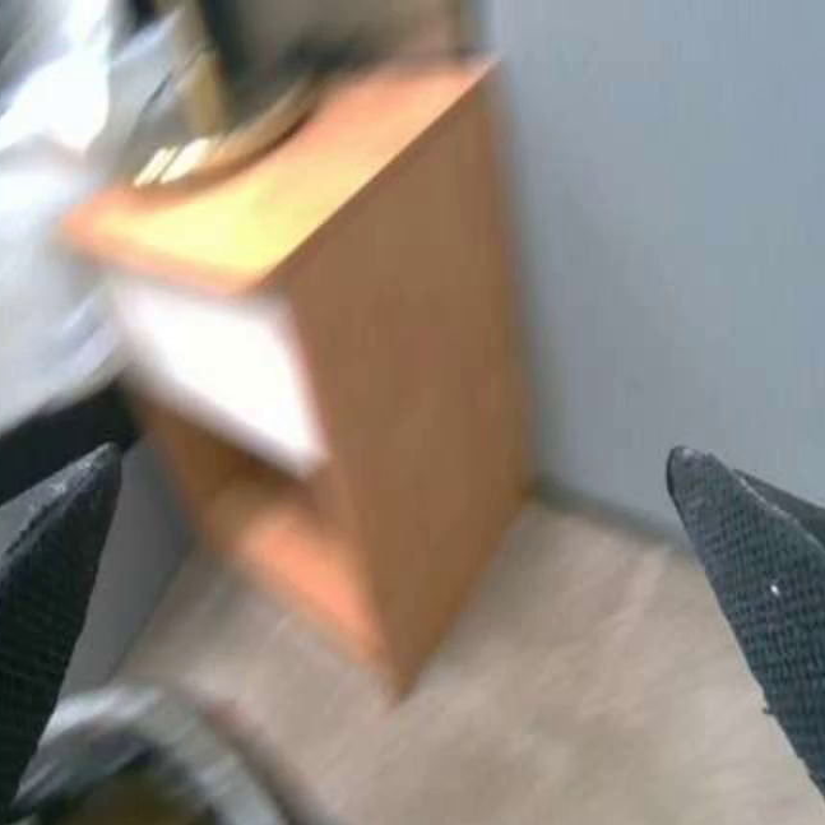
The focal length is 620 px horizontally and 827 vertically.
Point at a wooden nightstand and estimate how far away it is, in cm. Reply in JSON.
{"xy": [319, 310], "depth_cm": 50.6}
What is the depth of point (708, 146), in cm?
49.3
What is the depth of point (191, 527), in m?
0.951
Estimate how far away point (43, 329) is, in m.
0.719
